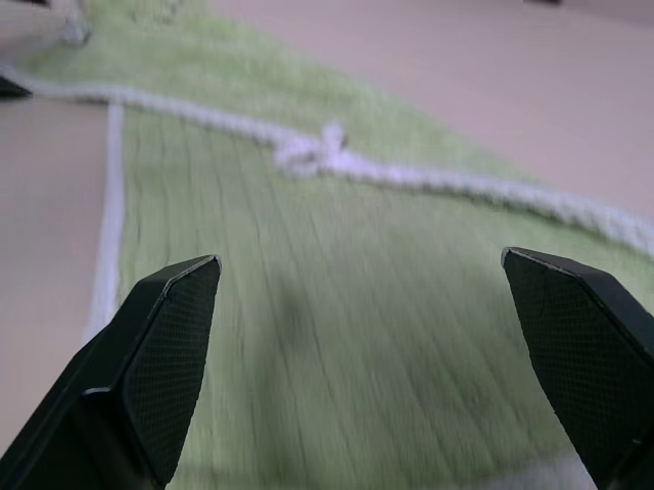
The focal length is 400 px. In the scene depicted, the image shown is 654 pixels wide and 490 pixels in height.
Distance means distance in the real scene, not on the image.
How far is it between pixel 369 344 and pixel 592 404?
0.074 meters

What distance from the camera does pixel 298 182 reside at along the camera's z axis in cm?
19.9

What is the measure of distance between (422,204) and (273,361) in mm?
102

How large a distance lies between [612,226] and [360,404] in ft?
0.453

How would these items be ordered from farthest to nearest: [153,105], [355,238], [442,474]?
[153,105] > [355,238] > [442,474]

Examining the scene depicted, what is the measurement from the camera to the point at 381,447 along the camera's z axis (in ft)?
0.371

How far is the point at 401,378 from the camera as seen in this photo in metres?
0.127

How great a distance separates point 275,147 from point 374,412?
148 millimetres

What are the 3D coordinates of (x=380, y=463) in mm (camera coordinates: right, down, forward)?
(16, 61, 110)

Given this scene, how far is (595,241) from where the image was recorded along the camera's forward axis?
6.60 inches

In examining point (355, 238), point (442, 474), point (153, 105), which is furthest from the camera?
point (153, 105)

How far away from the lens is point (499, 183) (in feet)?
0.637

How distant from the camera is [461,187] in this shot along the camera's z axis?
0.637 ft

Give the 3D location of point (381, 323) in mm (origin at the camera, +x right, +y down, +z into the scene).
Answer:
(21, 28, 142)

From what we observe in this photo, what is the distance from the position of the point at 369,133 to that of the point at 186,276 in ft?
0.574

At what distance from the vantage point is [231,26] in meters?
0.324

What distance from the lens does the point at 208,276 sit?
0.096 metres

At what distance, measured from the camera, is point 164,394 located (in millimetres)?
67

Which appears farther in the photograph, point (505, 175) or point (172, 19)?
point (172, 19)

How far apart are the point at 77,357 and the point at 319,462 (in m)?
0.076

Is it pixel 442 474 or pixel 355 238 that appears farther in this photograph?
pixel 355 238

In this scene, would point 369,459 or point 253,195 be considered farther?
point 253,195

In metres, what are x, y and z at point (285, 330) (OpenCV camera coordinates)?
(-0.012, 0.030, 0.140)
